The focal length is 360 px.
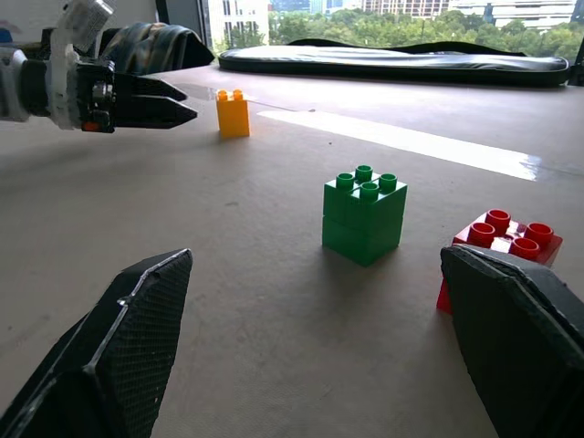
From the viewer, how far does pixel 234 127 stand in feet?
1.232

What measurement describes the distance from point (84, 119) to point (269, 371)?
0.278 m

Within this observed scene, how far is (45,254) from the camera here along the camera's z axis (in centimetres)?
21.0

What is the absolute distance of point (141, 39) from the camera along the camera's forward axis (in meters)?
0.865

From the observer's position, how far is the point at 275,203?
25.5cm

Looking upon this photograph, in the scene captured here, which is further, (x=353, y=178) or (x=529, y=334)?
(x=353, y=178)

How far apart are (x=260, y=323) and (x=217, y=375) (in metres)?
0.030

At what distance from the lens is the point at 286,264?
19.8 cm

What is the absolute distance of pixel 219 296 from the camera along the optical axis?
0.583ft

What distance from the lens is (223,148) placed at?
0.354m

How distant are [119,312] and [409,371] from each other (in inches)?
4.46

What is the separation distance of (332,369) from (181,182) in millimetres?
199

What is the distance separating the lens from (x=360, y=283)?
0.183 metres

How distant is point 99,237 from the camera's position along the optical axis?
22.3cm

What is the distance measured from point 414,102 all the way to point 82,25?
0.385 meters

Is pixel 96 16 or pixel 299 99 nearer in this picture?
pixel 96 16

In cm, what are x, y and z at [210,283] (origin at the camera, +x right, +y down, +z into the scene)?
(-3.7, 3.3, 18.6)

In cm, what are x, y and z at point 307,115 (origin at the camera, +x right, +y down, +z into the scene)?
(3.0, -12.4, 43.8)

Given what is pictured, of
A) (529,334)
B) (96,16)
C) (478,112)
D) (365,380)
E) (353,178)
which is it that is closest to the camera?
(529,334)

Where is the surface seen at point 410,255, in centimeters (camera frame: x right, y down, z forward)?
(7.0, 2.1, 20.0)

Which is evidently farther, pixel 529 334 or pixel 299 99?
pixel 299 99

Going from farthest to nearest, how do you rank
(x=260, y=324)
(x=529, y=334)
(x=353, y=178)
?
(x=353, y=178)
(x=260, y=324)
(x=529, y=334)

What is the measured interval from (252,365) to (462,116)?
399 millimetres
